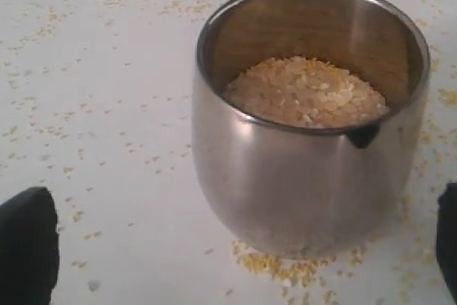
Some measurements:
Operator: how much further forward from the gripper tips to the small steel cup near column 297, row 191
No need to be exact. Say it as you would aloud.
Robot: Two centimetres.
